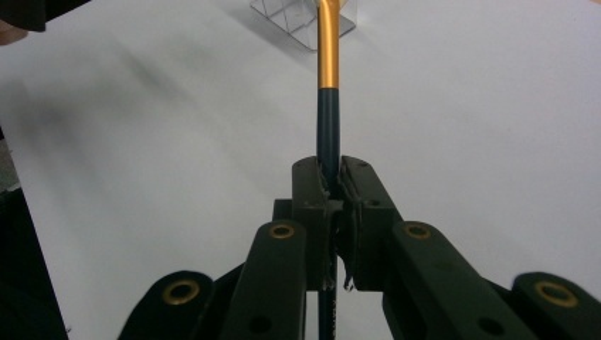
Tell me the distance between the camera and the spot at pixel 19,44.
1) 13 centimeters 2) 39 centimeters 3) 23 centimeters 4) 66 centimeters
2)
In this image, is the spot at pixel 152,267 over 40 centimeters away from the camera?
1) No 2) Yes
1)
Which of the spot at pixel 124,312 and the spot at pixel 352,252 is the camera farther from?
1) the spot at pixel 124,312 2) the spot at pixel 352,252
1)
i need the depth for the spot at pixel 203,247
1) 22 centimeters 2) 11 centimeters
1)
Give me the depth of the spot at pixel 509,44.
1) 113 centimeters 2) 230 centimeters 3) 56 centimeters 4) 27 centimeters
4)
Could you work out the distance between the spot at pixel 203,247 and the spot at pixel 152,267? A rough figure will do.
4 centimeters.
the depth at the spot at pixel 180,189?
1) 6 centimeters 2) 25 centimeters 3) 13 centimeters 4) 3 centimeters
2)
